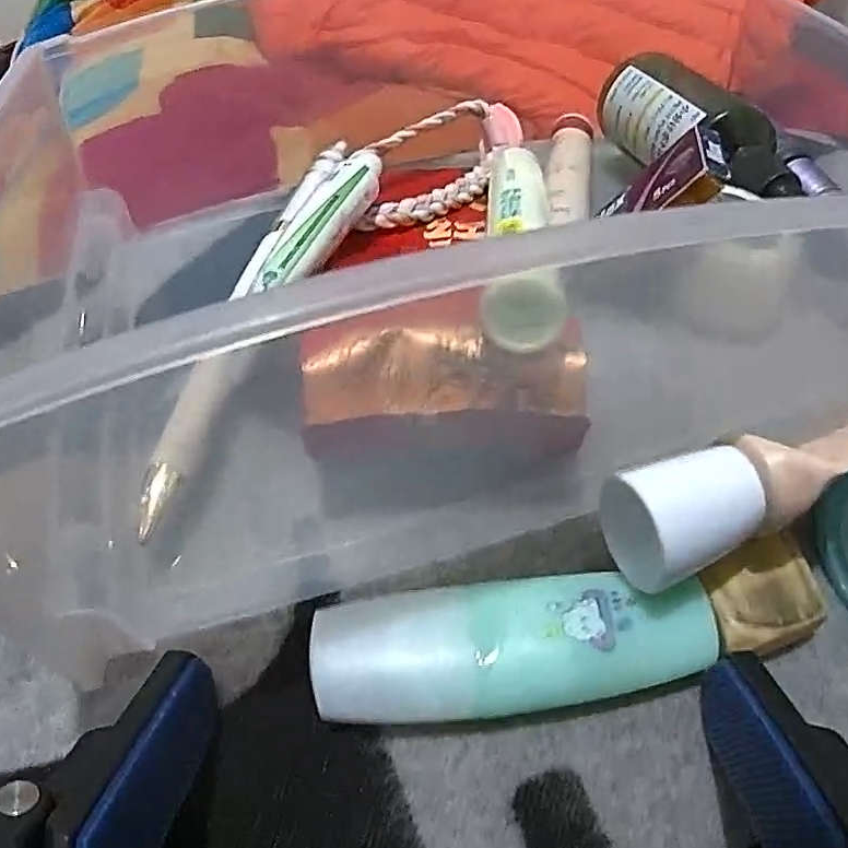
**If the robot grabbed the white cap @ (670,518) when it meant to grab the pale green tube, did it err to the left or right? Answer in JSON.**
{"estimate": "right"}

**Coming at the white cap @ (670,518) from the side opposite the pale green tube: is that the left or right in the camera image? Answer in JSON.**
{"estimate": "right"}

